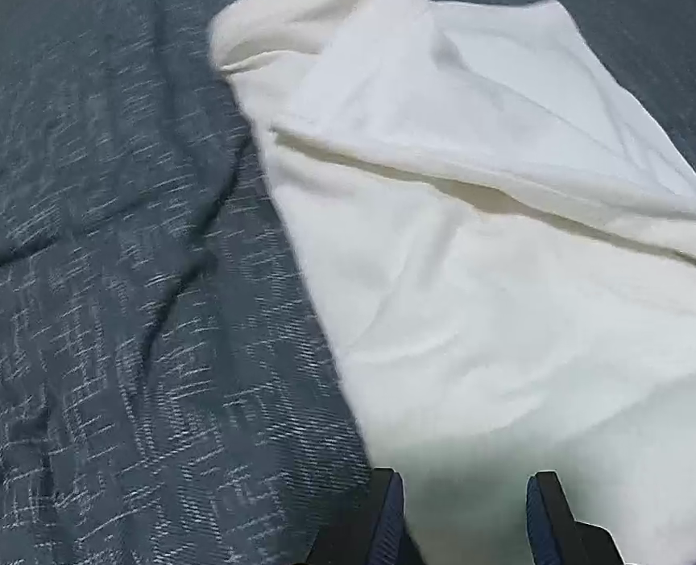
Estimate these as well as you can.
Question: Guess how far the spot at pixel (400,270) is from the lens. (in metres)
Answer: 0.176 m

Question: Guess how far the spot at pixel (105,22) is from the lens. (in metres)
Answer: 0.285 m

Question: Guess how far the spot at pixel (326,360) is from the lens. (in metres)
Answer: 0.184 m

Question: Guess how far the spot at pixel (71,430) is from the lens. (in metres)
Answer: 0.163 m

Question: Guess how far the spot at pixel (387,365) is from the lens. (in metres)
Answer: 0.164 m

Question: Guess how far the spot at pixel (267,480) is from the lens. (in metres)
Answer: 0.156 m

